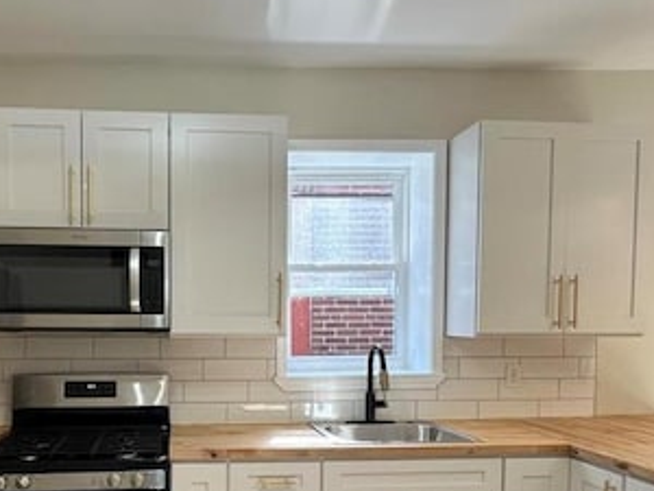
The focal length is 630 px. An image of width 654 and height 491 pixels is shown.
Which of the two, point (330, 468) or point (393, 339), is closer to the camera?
point (330, 468)

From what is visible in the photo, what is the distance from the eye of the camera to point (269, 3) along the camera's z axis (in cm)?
243

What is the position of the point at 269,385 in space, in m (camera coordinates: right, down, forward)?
(-0.28, 0.66, 2.90)

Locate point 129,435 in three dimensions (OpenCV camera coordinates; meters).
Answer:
(-0.83, 0.80, 2.48)

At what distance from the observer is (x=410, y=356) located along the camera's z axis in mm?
3188

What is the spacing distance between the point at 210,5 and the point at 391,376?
179cm

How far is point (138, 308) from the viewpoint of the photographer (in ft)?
8.03

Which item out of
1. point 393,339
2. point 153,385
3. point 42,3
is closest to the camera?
point 42,3

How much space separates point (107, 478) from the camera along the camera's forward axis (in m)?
2.09

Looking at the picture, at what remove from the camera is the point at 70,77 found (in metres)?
2.83

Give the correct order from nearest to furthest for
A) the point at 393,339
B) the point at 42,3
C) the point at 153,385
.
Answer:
the point at 42,3 < the point at 153,385 < the point at 393,339

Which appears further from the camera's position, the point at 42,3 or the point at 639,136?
the point at 639,136

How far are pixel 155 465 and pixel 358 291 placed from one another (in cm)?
143

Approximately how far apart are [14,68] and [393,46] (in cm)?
166

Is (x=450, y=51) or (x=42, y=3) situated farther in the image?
(x=450, y=51)

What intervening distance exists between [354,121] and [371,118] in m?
0.08

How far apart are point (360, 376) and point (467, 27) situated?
5.00 feet

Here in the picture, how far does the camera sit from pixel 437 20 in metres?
2.71

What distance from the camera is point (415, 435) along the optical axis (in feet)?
9.65

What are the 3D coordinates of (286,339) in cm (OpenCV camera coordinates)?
(-20, 45, 295)

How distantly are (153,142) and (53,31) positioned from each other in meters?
0.57

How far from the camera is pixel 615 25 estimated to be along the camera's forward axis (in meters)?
2.90

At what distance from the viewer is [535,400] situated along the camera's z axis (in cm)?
322
